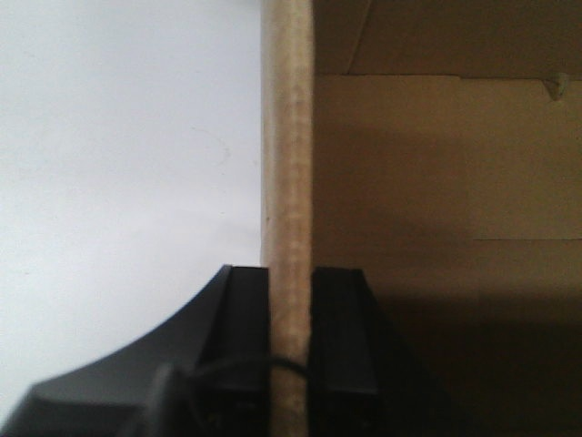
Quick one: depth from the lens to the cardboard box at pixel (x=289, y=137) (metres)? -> 0.088 metres
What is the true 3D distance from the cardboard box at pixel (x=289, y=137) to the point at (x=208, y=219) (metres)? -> 0.298 metres
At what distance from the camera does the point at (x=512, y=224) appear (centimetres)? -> 32.9 centimetres
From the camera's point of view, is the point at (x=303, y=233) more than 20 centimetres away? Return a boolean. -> false
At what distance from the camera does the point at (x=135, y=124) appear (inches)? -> 15.9 inches
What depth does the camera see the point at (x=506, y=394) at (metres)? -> 0.296 metres
